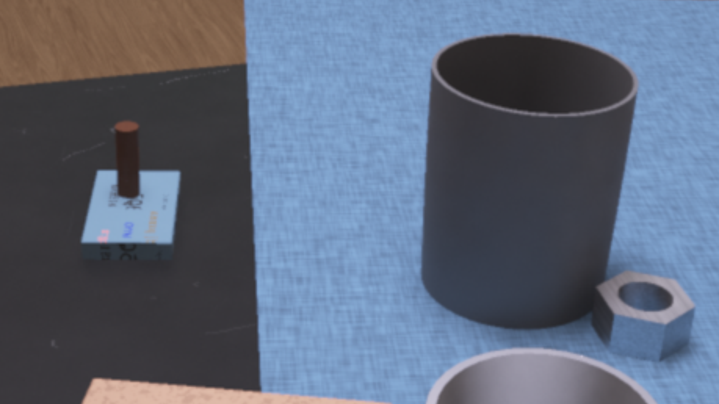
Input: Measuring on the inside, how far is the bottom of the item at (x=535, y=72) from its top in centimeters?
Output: 10.2
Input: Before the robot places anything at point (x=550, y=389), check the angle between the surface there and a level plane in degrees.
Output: 82
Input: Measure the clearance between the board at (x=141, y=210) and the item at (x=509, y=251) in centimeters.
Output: 11.6
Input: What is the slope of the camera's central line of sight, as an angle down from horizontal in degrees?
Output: 29
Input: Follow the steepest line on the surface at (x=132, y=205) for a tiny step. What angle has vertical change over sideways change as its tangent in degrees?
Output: 1
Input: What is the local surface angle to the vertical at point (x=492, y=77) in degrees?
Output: 1
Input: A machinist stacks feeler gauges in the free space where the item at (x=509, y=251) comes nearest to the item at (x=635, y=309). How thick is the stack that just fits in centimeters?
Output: 0.6
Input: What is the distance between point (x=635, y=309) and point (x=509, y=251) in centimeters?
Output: 6.0
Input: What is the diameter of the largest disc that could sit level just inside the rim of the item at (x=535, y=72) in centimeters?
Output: 8.7
